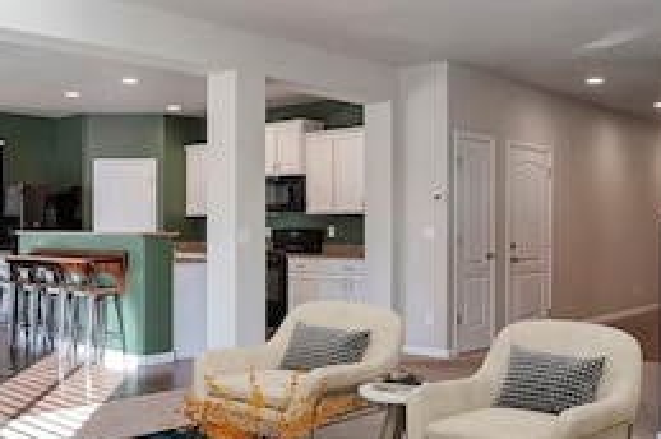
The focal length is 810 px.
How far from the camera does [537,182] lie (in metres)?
8.93

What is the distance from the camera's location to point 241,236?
5.88 meters

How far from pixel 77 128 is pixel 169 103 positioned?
1.93 metres

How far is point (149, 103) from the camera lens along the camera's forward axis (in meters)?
9.73

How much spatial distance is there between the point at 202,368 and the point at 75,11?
236 centimetres

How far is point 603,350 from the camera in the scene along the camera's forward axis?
3680 millimetres

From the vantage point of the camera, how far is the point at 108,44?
5.11 meters

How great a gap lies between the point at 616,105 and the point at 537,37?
4.18 m

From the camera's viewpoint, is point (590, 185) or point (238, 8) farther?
point (590, 185)

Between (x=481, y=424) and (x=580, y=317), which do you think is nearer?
(x=481, y=424)

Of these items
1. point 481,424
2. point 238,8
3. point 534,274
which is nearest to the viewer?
point 481,424

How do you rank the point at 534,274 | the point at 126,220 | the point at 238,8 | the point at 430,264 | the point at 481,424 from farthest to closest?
the point at 126,220 > the point at 534,274 > the point at 430,264 > the point at 238,8 > the point at 481,424

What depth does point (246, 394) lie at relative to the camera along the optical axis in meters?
4.01

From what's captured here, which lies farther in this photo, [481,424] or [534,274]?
[534,274]

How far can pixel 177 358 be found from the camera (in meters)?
7.25

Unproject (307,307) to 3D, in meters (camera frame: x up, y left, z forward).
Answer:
(-0.51, 0.14, 4.66)

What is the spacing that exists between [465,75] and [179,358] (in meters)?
3.74

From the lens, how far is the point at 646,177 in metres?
11.5

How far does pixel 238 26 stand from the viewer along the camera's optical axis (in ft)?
19.3

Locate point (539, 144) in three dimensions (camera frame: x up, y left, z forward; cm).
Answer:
(82, -227, 897)

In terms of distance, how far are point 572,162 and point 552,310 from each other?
1.77 m

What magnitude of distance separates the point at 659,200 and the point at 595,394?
30.0 feet

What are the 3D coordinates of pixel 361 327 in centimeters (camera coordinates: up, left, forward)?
(-59, -16, 442)
